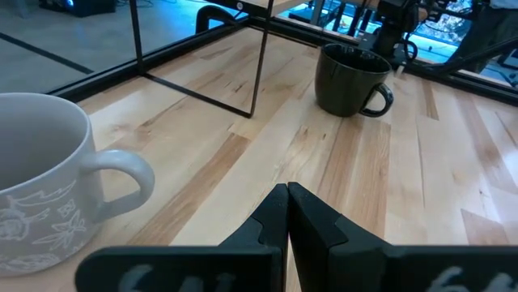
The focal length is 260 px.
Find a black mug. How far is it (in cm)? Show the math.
Pixel: (353, 70)
Opposite edges: (316, 80), (384, 80)
Size in the image = 384 − 316 = 68 px
Physical size ≈ 9.9 cm
Distance from the camera = focal length × physical size ÷ size in the image = 260 × 9.9 ÷ 68 = 37.9 cm
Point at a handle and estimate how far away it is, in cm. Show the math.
Pixel: (380, 88)
Opposite edges: (371, 116), (387, 86)
Size in the image = √((387 − 371)² + (116 − 86)²) = 34 px
Physical size ≈ 5.1 cm
Distance from the camera = focal length × physical size ÷ size in the image = 260 × 5.1 ÷ 34 = 39.0 cm
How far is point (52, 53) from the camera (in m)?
2.170
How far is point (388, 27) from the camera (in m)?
0.629
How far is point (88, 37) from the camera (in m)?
2.543
